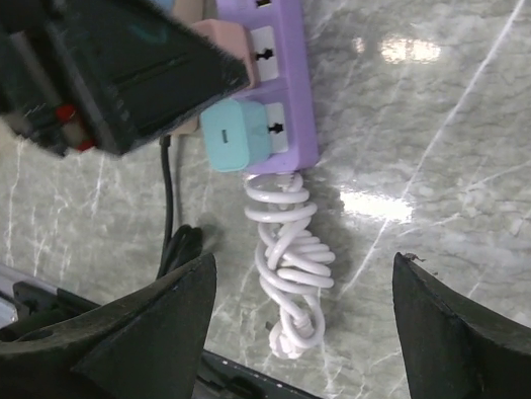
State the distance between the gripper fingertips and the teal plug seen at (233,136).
11.9 centimetres
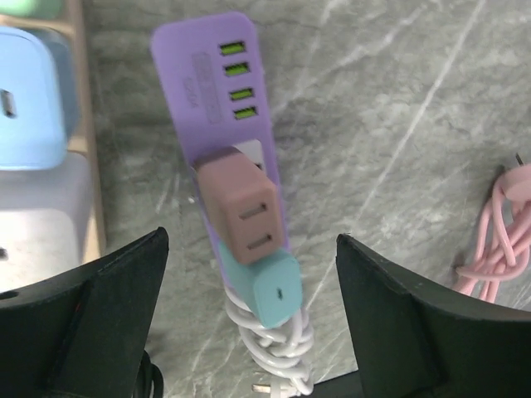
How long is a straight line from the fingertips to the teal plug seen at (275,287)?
3.2 centimetres
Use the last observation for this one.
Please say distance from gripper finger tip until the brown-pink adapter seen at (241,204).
2.3 centimetres
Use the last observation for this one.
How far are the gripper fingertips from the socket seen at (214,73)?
8.0 centimetres
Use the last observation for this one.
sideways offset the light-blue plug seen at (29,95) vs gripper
left by 6.5 centimetres
